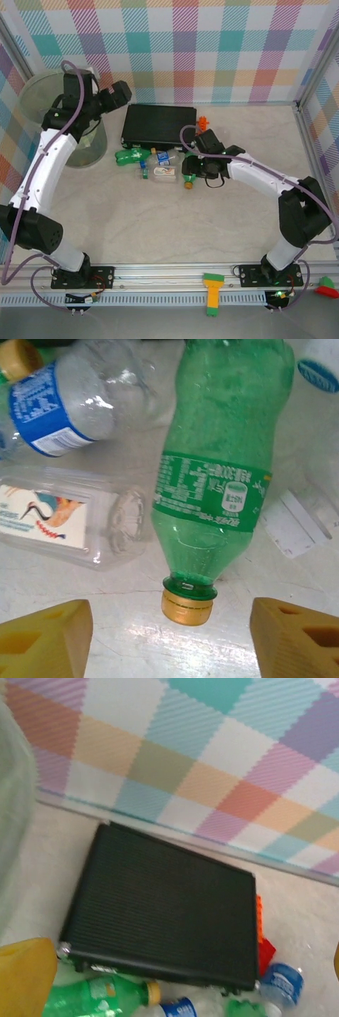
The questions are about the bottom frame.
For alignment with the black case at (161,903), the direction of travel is left.
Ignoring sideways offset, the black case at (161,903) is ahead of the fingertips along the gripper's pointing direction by 10.4 inches.
